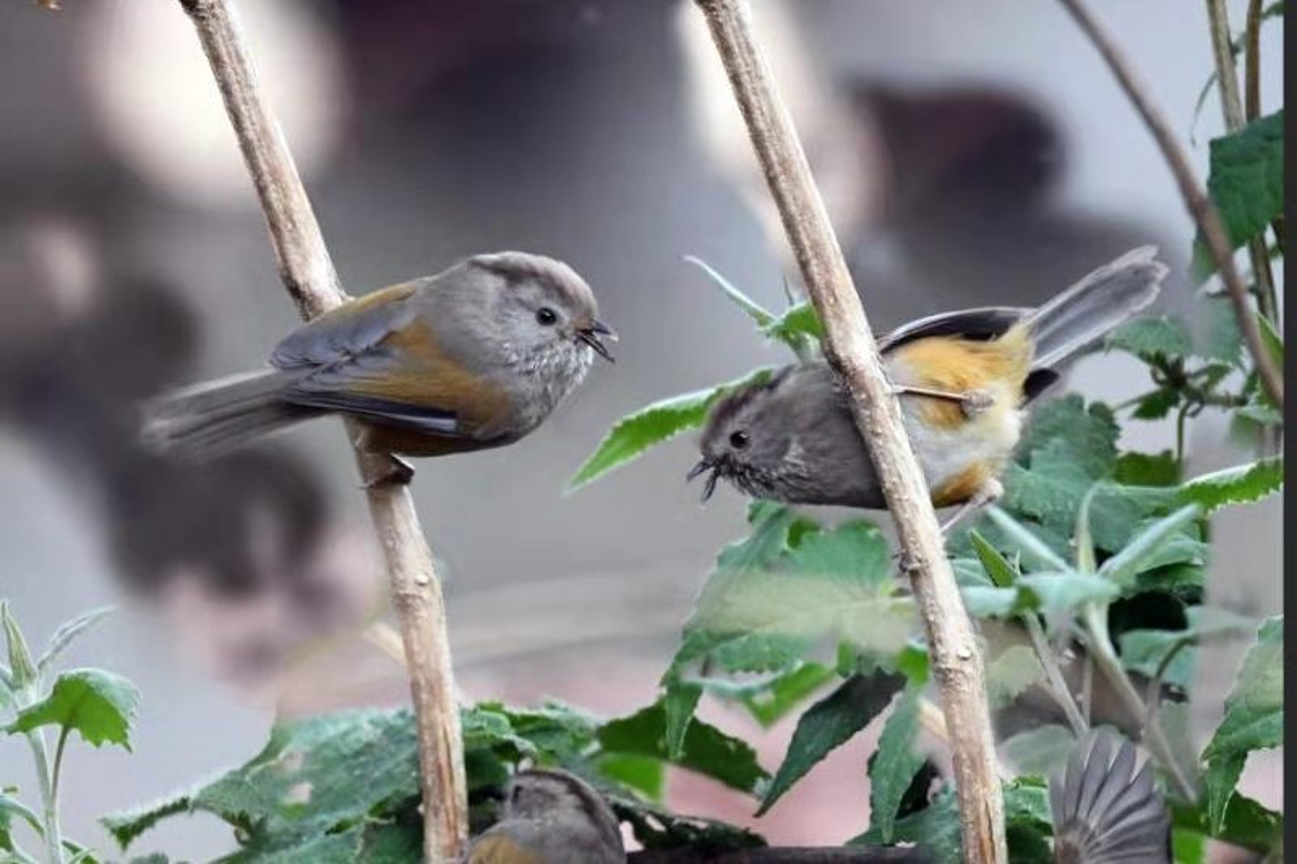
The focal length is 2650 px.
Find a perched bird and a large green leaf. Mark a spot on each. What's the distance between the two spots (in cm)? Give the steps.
Perched bird: at (936, 402), depth ~ 64.1 cm
Large green leaf: at (1247, 718), depth ~ 58.9 cm
Offset across the image ~ 9.5 cm
Depth offset = 64.1 - 58.9 = 5.2 cm
Straight-line distance = sqrt(offset across the image**2 + depth offset**2) = sqrt(9.5**2 + 5.2**2) = 10.8 cm
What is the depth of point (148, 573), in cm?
80.7
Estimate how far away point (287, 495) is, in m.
0.757
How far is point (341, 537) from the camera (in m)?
0.741
